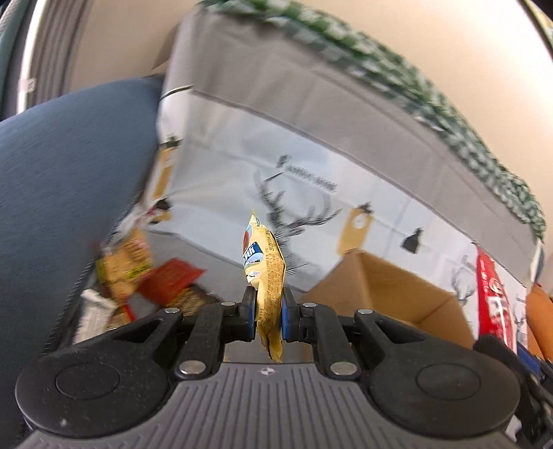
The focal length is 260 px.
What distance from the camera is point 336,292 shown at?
333 mm

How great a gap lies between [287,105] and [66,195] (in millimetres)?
411

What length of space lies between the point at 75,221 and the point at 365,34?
72.0 centimetres

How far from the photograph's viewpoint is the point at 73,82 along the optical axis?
1.742 ft

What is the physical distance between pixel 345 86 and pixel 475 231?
1.962 ft

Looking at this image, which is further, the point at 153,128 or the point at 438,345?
the point at 153,128

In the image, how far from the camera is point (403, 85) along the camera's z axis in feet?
1.41

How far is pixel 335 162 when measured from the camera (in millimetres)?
509

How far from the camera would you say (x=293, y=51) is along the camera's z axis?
0.41 metres

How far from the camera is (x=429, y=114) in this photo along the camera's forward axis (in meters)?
0.47

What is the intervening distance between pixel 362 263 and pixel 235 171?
0.29 meters

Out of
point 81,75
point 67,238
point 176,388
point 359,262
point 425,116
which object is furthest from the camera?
point 81,75

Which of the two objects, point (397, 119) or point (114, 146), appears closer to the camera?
point (114, 146)

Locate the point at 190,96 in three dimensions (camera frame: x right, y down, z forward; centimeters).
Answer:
(-13.1, -22.6, 37.5)

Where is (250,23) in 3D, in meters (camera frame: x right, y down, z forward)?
(-0.036, -0.394, 0.370)

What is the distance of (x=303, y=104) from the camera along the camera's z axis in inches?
18.00

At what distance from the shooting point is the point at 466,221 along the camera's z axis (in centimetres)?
59.8

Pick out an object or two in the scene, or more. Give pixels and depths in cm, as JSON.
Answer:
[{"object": "open cardboard box", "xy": [384, 294], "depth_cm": 40.2}, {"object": "yellow snack packet", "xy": [264, 269], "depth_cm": 13.9}, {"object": "dark blue cushion", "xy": [69, 173], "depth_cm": 17.9}]
